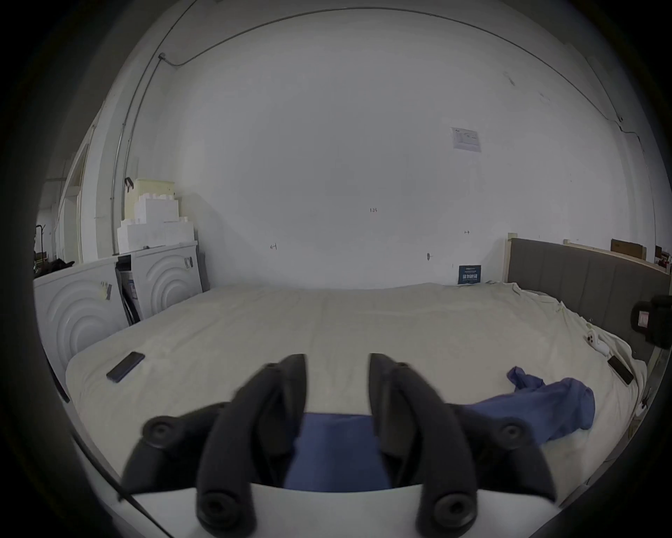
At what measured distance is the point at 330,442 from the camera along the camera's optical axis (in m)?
0.257

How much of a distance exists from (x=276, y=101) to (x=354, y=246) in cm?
119.7

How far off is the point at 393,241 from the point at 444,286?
40.9cm

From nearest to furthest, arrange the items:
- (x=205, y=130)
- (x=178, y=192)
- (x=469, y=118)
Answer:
(x=469, y=118), (x=205, y=130), (x=178, y=192)

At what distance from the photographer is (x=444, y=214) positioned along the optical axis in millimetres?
1078

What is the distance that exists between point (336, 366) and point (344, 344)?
10.7 centimetres

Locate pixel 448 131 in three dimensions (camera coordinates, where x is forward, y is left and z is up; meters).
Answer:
(0.952, -0.728, 0.898)

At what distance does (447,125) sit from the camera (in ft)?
3.087

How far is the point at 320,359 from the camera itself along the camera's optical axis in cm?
50.1

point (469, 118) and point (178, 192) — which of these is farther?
point (178, 192)

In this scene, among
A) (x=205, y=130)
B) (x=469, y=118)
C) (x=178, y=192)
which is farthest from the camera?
(x=178, y=192)

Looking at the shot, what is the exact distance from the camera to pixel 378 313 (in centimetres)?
78.4

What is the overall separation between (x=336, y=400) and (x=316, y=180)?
3.730 ft

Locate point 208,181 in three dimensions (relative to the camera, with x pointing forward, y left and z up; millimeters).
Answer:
(1220, 983, 677)

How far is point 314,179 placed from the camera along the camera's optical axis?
1.137 meters

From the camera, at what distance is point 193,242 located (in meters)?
1.169

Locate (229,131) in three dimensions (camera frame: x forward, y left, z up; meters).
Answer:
(1.122, 0.816, 1.050)

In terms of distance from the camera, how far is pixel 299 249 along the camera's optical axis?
1.235 m

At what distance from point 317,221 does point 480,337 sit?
1.032 metres

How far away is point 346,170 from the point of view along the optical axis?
1.103m

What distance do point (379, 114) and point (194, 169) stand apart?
57.85 inches

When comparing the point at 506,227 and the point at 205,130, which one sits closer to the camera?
the point at 506,227
